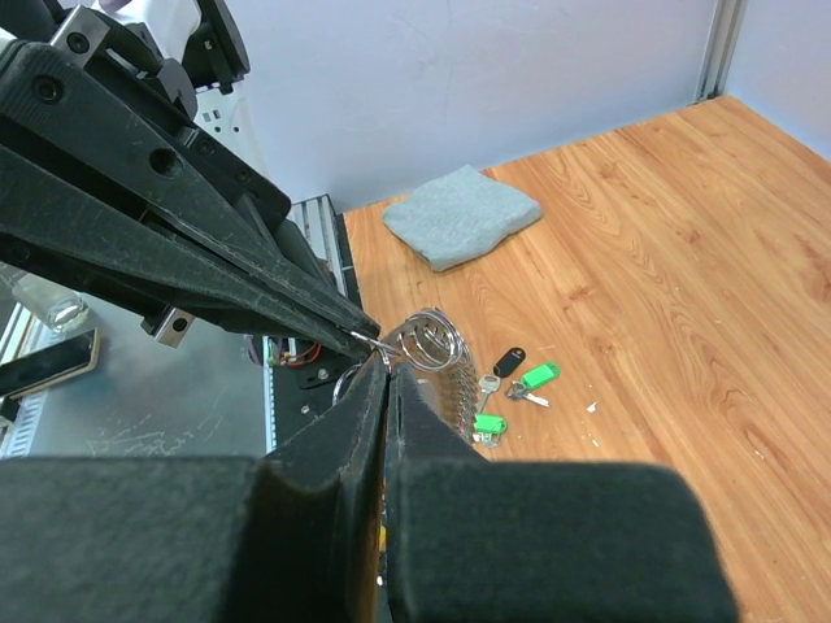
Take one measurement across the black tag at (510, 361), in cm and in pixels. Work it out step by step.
Physical size ≈ 4.4 cm
Edge pixels: (497, 374), (522, 350)
Size in the image = √((522 - 497)² + (374 - 350)²) = 35 px
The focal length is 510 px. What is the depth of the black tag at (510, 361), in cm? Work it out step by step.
Distance = focal length × physical size / size in the image = 510 × 4.4 / 35 = 64.1 cm
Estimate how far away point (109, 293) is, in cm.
18.4
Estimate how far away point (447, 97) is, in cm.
83.4
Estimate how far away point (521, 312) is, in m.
0.663
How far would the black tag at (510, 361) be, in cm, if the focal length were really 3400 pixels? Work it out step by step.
Distance = focal length × physical size / size in the image = 3400 × 4.4 / 35 = 427.4 cm
